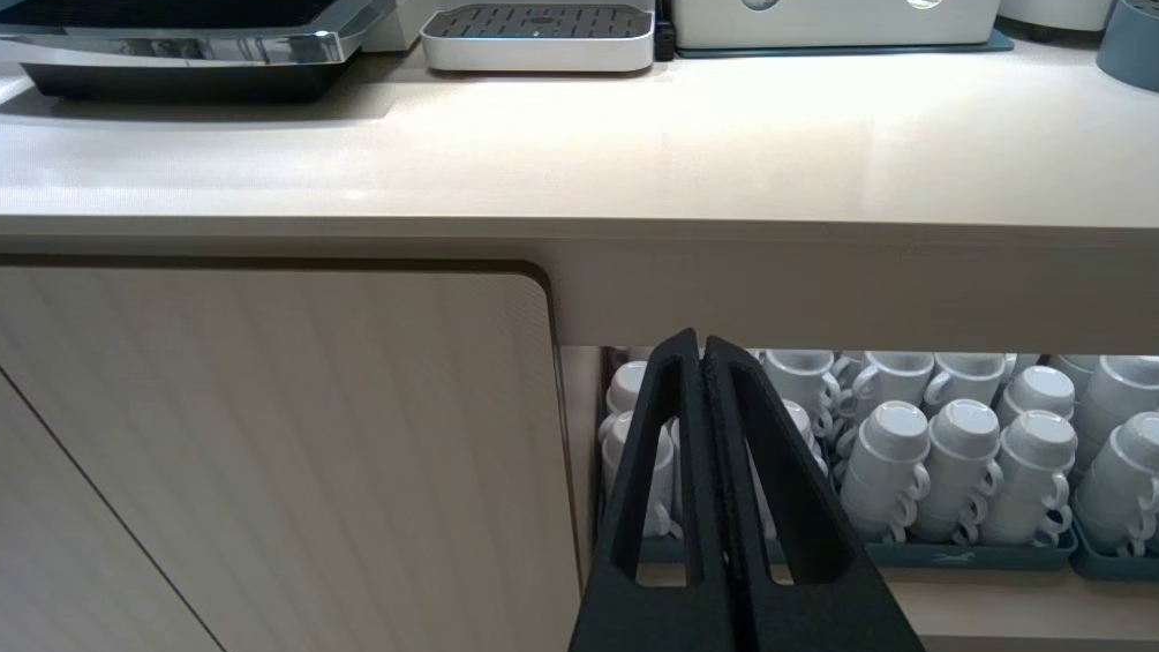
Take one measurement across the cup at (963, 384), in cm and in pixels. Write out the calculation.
True size ≈ 7.8 cm
Opposite edges: (927, 384), (999, 384)
Apparent size = 999 - 927 = 72 px
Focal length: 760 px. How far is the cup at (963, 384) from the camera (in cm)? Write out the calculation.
Depth = focal length * true size / apparent size = 760 * 7.8 / 72 = 82.3 cm
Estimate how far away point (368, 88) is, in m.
0.606
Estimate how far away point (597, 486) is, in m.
0.825
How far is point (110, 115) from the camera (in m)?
0.574
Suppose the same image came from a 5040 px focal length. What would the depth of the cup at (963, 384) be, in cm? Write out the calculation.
Depth = focal length * true size / apparent size = 5040 * 7.8 / 72 = 546.0 cm
